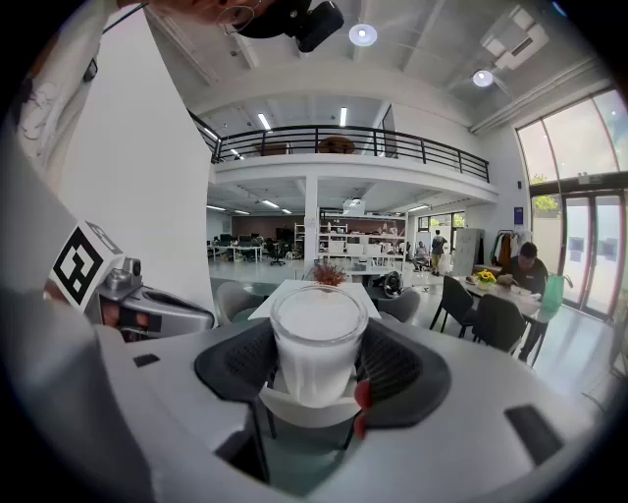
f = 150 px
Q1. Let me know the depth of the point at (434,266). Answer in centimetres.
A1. Around 489.9 cm.

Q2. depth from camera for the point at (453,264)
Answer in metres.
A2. Its depth is about 4.109 m.

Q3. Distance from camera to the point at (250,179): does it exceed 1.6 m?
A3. Yes

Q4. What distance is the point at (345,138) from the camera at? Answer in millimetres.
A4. Around 3002 mm.

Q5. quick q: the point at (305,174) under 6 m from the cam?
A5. Yes

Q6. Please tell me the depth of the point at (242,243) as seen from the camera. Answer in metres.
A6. About 6.766 m from the camera.

